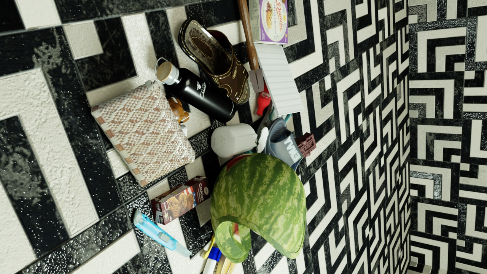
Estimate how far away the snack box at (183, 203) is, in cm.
76.9
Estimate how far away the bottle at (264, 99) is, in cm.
99.7
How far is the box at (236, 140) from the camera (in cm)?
88.5
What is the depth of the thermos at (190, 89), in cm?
75.5
